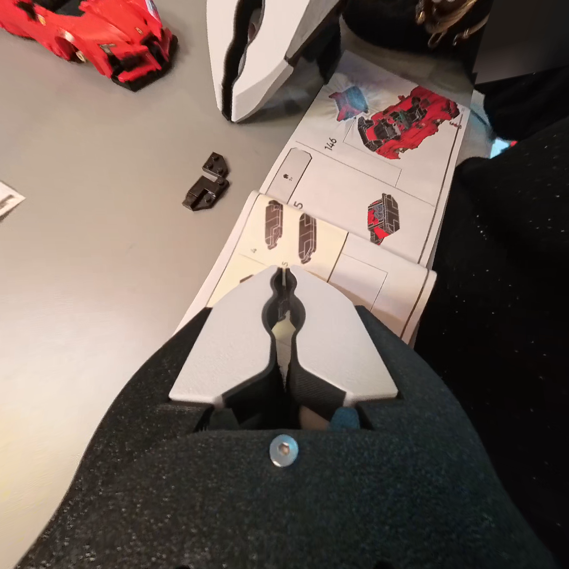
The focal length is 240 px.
> How far into the scene is point x=465, y=295, counting from the camera? [centimetres] Tell me briefly.
Approximately 15.8 cm.
> Let me know the depth of point x=21, y=13. [centimetres] Tell me briefly.
15.9 cm, roughly.
> How far is point x=159, y=544 from where the picture was taken? [centimetres] Tell me briefly.
3.9 cm or so.
> What's the camera depth reading for point x=301, y=300? [centimetres] Tell me briefly.
Around 9.9 cm.
> Tell me how far into the scene point x=441, y=139 sits, measured from the camera. [centimetres] Answer in a sentence.
Point x=441, y=139 sits about 20.0 cm away.
> Taking depth into account, what's the distance between point x=465, y=295 and point x=301, y=300? [centimetres] Answer in a sentence.
They're about 12.7 cm apart.
> Seen from the camera, which is farther off, point x=496, y=487 or point x=338, y=9? Answer in a sentence.
Point x=338, y=9 is the more distant one.
